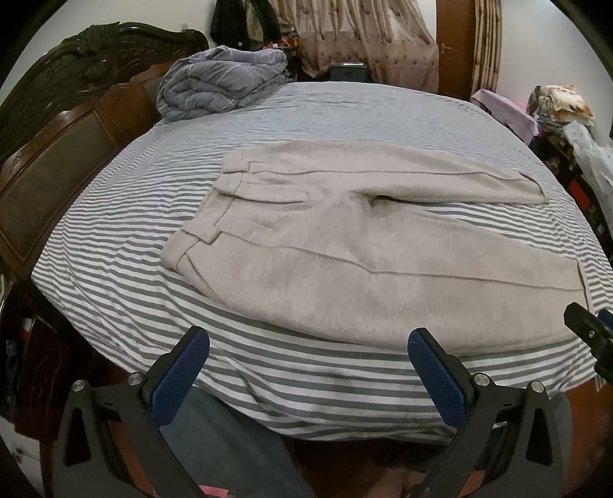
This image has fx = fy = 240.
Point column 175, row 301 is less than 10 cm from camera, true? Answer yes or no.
No.

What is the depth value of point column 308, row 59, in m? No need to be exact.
2.19 m.

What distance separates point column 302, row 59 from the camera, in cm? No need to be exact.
219 cm.

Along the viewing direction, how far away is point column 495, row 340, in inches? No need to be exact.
8 in.

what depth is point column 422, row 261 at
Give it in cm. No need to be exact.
27 cm.

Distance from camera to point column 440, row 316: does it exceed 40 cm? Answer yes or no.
No.

